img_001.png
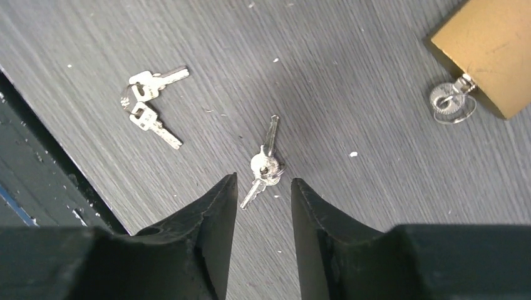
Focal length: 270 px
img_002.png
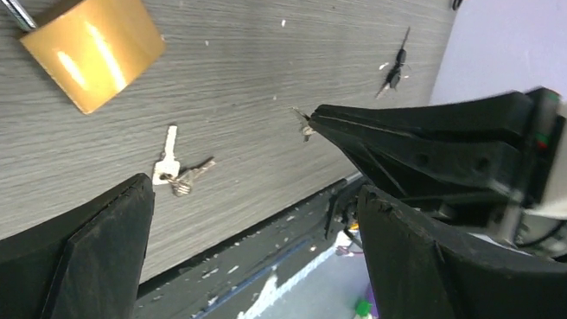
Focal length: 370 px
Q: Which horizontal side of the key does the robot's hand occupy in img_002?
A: right
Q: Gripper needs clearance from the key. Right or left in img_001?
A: right
